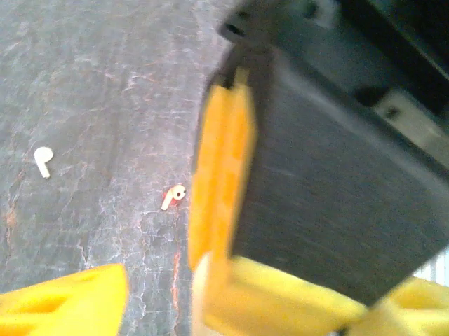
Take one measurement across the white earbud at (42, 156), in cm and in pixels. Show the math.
True span ≈ 2.9 cm
Endpoints: (40, 172), (44, 146)
Apparent span = √((44 - 40)² + (172 - 146)²) = 26 px
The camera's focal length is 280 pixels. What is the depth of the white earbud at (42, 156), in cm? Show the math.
Depth = focal length × true span / apparent span = 280 × 2.9 / 26 = 31.2 cm
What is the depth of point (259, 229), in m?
0.046
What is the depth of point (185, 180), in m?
0.317
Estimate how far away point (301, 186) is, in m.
0.046
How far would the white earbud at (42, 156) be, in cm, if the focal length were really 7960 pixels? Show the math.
Depth = focal length × true span / apparent span = 7960 × 2.9 / 26 = 887.8 cm
